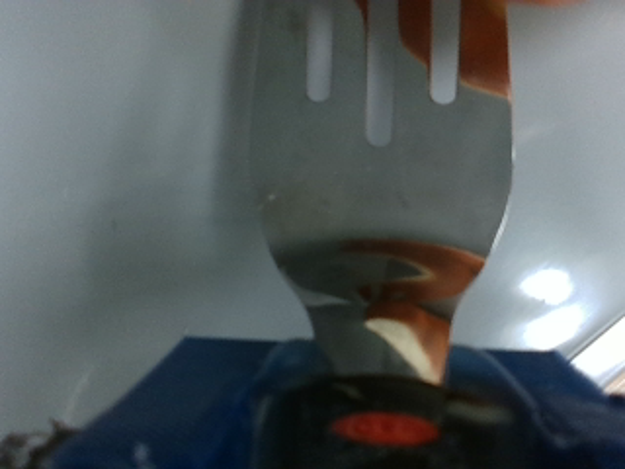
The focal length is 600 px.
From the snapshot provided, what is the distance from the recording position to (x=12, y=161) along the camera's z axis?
140 millimetres

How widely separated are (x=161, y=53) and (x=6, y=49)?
0.037m

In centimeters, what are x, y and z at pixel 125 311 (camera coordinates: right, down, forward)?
(-4.5, 1.8, 13.8)

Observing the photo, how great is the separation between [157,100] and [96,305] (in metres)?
0.050

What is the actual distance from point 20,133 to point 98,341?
52mm

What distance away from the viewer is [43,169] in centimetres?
13.9

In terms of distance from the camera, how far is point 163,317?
0.138 m

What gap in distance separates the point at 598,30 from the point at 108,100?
0.373 feet

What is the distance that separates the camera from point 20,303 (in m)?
0.136

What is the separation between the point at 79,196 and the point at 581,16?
0.121 meters

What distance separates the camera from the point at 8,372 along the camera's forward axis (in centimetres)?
13.5

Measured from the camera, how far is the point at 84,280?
0.453 feet

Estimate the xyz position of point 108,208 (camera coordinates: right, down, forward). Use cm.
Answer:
(-5.0, -0.6, 14.0)

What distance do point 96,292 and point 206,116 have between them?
0.048 m

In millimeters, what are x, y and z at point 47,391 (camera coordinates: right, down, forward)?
(-62, 36, 136)

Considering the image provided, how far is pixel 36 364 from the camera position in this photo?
13.6 centimetres

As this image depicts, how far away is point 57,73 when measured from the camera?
142 millimetres

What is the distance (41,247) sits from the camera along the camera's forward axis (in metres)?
0.138
